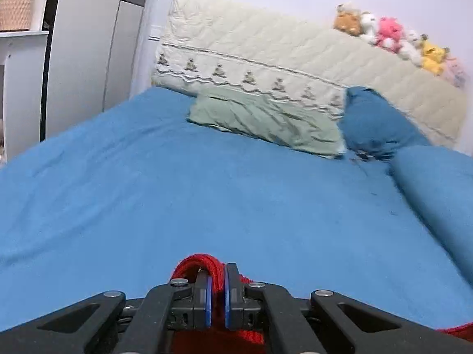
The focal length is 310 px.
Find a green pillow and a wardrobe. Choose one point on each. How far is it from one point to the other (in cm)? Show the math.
Green pillow: pixel (264, 120), depth ≈ 111.4 cm
Wardrobe: pixel (91, 40), depth ≈ 99.7 cm
Difference in the image plane ≈ 74.5 cm
Depth difference = 111.4 - 99.7 = 11.7 cm
Straight-line distance = sqrt(difference in the image plane^2 + depth difference^2) = sqrt(74.5^2 + 11.7^2) = 75.4 cm
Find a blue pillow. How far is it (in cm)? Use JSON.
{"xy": [375, 122], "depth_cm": 124.6}
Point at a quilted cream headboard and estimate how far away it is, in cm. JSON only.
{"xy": [305, 53], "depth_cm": 130.1}
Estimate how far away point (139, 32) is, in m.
1.363
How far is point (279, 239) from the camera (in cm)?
58.0
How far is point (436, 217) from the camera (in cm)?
72.8
